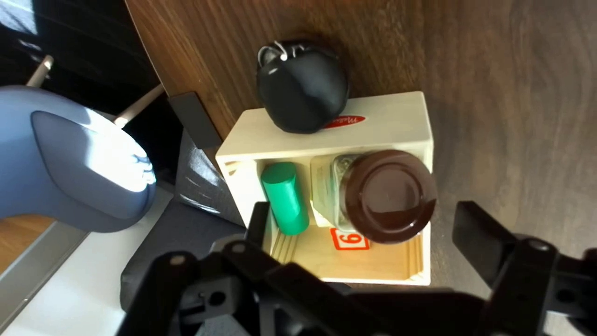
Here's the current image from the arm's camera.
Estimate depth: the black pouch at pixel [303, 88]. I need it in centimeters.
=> 19.0
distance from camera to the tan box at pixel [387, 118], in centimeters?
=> 21.0
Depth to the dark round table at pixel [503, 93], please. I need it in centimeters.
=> 22.3
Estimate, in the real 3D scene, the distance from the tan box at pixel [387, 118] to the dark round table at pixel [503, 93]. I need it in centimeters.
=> 8.2
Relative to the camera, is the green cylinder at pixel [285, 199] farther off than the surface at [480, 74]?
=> Yep.
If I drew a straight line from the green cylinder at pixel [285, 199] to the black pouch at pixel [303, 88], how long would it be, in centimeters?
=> 11.1
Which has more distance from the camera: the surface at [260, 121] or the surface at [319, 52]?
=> surface at [260, 121]
